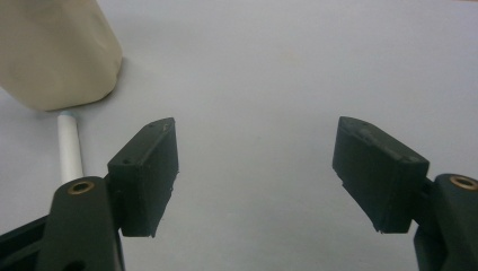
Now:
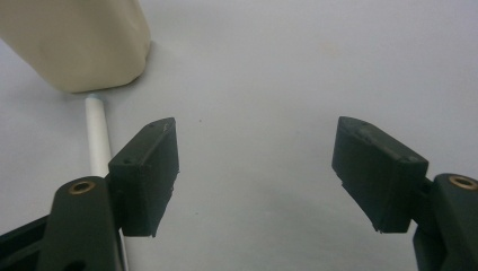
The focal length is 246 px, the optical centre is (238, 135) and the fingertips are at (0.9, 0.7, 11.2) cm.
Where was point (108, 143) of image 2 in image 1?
[80, 160]
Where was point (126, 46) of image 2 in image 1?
[95, 65]
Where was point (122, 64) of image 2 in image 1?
[92, 82]
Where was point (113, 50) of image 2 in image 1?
[82, 69]
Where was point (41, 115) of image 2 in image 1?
[14, 134]
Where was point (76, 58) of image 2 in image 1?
[45, 78]
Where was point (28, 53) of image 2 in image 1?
out of view
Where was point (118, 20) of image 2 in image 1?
[85, 41]
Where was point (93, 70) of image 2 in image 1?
[63, 89]
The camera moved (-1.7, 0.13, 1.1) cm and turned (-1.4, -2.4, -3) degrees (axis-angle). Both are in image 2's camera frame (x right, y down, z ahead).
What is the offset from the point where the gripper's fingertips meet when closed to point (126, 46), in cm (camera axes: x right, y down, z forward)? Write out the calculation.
In image 1: (95, 65)
Lens distortion: small
With the camera's turn undone = (95, 65) rotated by (1.4, 2.4, 3) degrees = (111, 53)
Parallax in x = 111 - 126 = -15 px
Pixels from centre = 111 - 238 = -127 px
Depth = (focal length × move right - pixels from centre × move ahead) / parallax = (246 × (-1.7) - (-127) × 1.1) / (-15) = (-418.2 - (-139.7)) / (-15) = -278.5 / (-15) = 18.6 cm
Right of the camera = (x - centre x) × depth / focal length = (126 - 238) × 18.6 / 246 = -8.5 cm
Down from the camera = (y - centre y) × depth / focal length = (46 - 135) × 18.6 / 246 = -6.7 cm
From the fingertips = (right, down, depth) - fingertips = (-8.5, -6.7, 18.6) - (0.9, 0.7, 11.2) = (-9.4, -7.4, 7.4) cm
Is that point where the fingertips would close? no
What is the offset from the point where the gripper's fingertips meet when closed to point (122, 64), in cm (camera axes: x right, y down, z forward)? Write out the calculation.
In image 1: (92, 82)
Lens distortion: small
With the camera's turn undone = (92, 82) rotated by (1.4, 2.4, 3) degrees = (108, 70)
Parallax in x = 108 - 122 = -14 px
Pixels from centre = 108 - 238 = -130 px
Depth = (focal length × move right - pixels from centre × move ahead) / parallax = (246 × (-1.7) - (-130) × 1.1) / (-14) = (-418.2 - (-143)) / (-14) = -275.2 / (-14) = 19.7 cm
Right of the camera = (x - centre x) × depth / focal length = (122 - 238) × 19.7 / 246 = -9.3 cm
Down from the camera = (y - centre y) × depth / focal length = (64 - 135) × 19.7 / 246 = -5.7 cm
From the fingertips = (right, down, depth) - fingertips = (-9.3, -5.7, 19.7) - (0.9, 0.7, 11.2) = (-10.2, -6.4, 8.5) cm
Is that point where the fingertips would close? no
